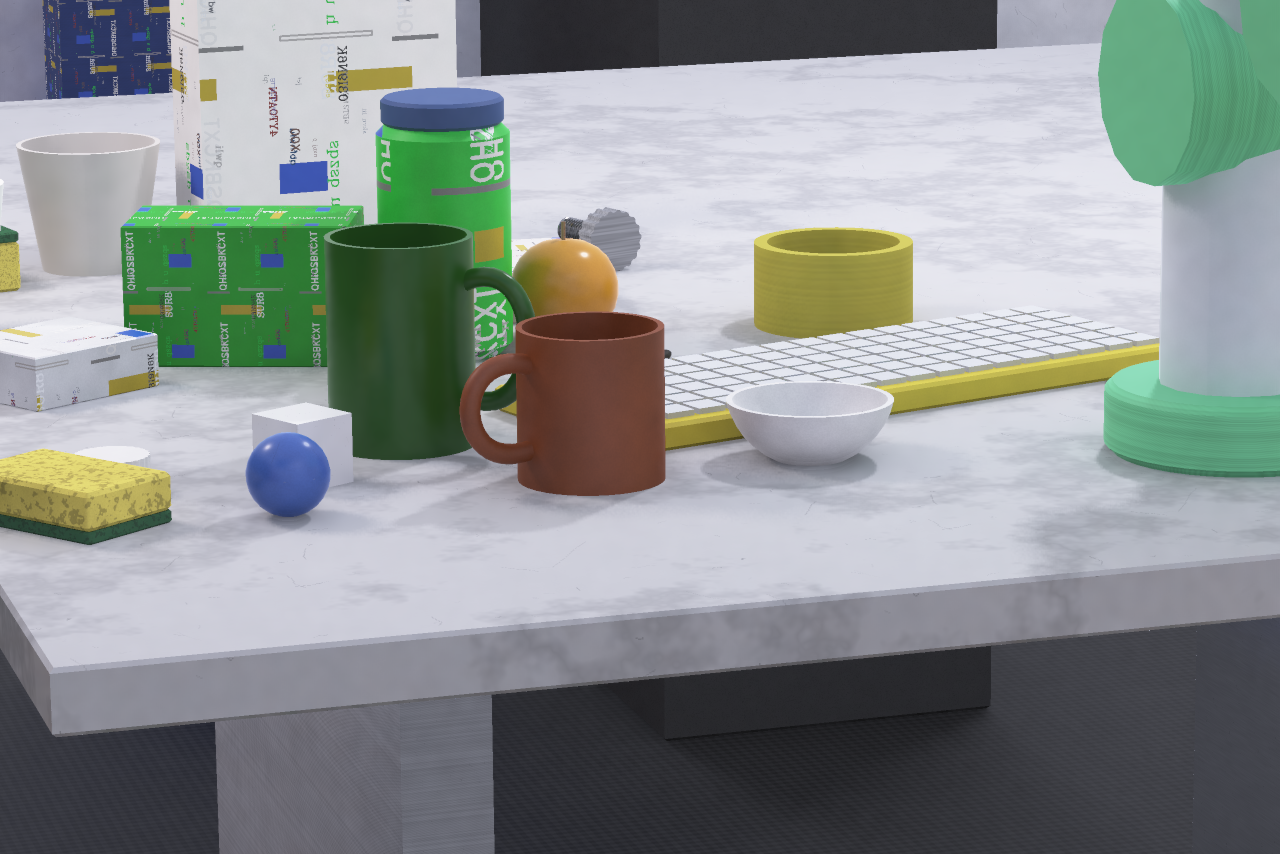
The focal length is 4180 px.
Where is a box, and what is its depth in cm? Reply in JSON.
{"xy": [231, 282], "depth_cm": 228.7}
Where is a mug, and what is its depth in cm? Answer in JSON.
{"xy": [579, 403], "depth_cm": 199.2}
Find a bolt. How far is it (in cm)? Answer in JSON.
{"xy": [607, 234], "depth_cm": 255.0}
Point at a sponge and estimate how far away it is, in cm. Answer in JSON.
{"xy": [80, 496], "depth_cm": 191.6}
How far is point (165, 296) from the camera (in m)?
2.291
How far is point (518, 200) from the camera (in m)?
2.812
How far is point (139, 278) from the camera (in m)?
2.289
